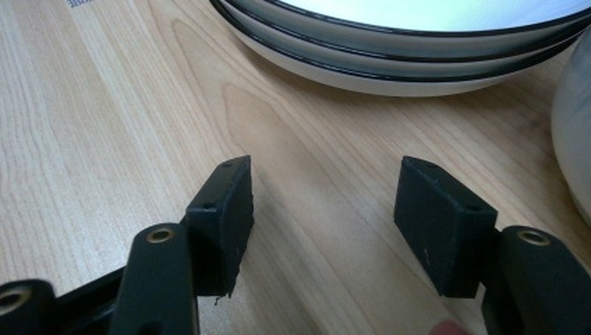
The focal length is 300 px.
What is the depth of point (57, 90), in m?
0.139
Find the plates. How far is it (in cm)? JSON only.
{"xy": [404, 48], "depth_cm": 9.0}
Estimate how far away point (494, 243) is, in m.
0.066
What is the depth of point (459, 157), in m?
0.119
